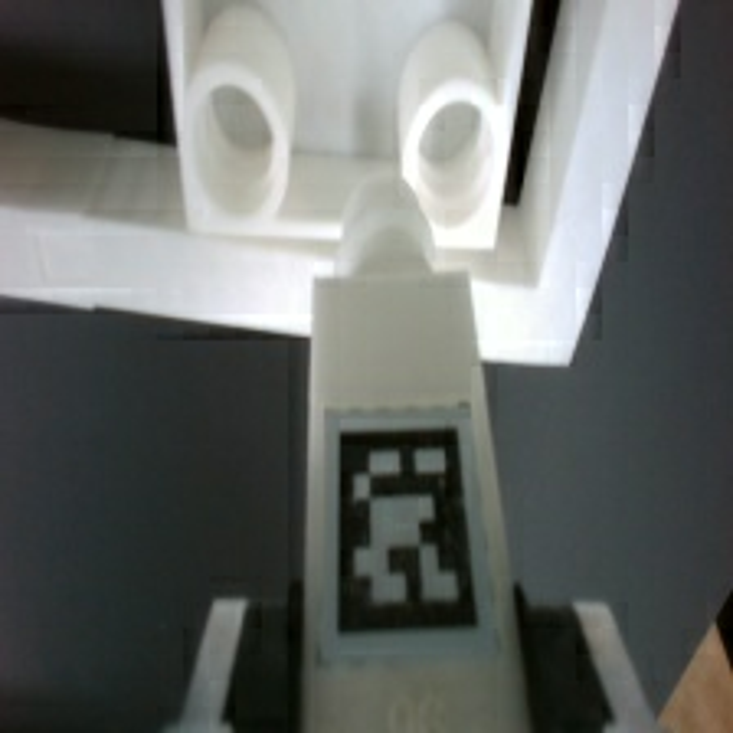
camera-to-spot at (x=250, y=413) distance:
0.236 m
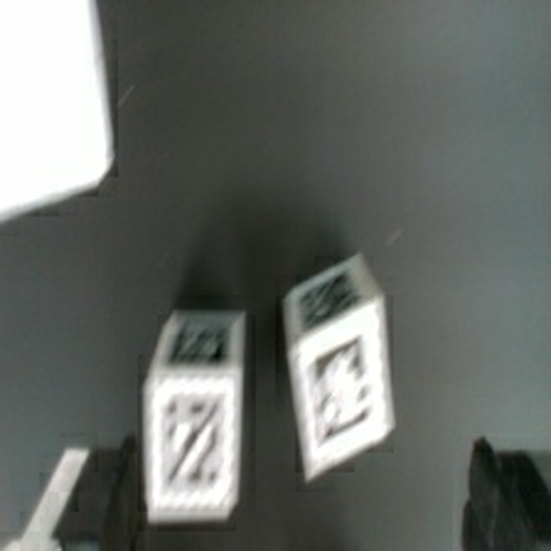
camera-to-spot at (x=468, y=188) distance:
0.166 m
